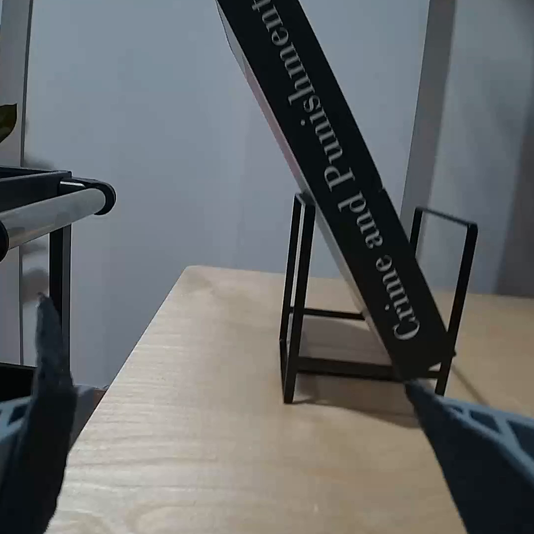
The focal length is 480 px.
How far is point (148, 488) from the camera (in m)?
0.24
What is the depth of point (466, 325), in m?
0.55
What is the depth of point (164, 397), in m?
0.33
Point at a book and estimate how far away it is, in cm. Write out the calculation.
Location: (280, 55)
Edge pixels: (298, 183), (368, 150)
Size in pixels = √((368 - 298)² + (183 - 150)²) = 77 px
True size ≈ 4.4 cm
Distance = focal length × true size / size in pixels = 480 × 4.4 / 77 = 27.4 cm
